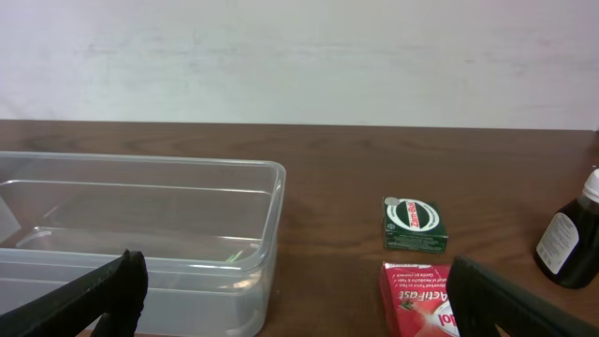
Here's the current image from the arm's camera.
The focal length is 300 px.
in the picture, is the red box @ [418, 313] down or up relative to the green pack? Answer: down
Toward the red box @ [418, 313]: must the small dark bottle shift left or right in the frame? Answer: left
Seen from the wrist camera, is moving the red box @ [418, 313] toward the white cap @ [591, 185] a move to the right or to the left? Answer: right
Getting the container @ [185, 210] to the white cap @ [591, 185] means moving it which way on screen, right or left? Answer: right
